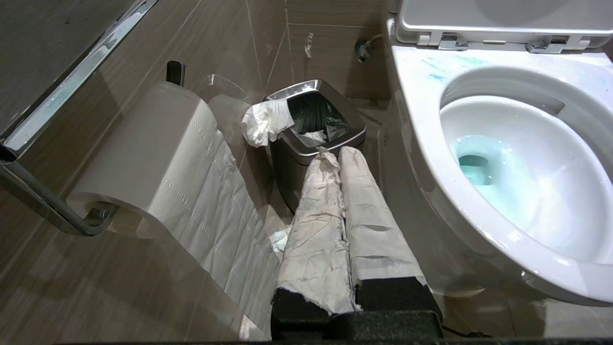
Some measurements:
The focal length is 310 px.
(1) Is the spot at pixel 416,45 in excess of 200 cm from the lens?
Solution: no
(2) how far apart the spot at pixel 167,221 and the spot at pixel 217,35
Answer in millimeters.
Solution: 364 mm
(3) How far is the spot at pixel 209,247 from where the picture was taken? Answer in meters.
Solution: 0.269 m
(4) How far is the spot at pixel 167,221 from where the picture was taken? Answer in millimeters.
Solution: 205 mm
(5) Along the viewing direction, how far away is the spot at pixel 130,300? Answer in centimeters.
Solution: 31.5 cm
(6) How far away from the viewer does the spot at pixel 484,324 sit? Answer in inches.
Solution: 27.3 in
